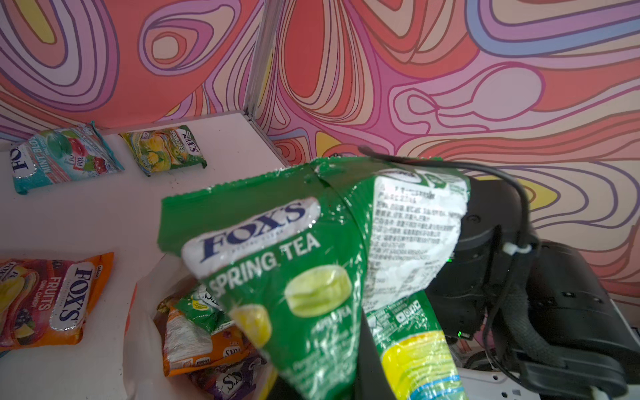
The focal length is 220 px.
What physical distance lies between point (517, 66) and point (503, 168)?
162mm

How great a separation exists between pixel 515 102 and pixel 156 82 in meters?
0.793

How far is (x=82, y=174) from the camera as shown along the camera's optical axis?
45.9 cm

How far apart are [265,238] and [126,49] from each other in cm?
67.4

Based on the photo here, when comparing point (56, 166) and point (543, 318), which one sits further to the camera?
point (56, 166)

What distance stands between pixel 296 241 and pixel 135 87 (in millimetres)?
717

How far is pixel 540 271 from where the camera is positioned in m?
0.158

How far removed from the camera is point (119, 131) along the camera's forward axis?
0.575 m

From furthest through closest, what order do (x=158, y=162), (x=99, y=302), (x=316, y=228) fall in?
(x=158, y=162)
(x=99, y=302)
(x=316, y=228)

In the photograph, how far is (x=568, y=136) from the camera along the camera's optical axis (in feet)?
1.172

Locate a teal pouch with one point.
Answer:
[62,157]

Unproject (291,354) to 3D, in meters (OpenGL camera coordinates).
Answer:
(-0.008, -0.037, -0.057)

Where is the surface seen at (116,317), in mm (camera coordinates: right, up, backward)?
(-345, -190, -375)

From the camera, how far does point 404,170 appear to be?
9.1 cm

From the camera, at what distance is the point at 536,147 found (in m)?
0.386

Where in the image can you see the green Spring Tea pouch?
(294,277)

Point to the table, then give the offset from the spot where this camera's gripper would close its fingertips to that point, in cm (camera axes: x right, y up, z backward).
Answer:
[114,207], offset (-43.0, 2.9, -36.9)

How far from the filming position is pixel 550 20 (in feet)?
1.074

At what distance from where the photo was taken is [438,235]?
0.093 m

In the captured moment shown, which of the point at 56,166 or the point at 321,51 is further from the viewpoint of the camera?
the point at 321,51

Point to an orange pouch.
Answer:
[52,297]
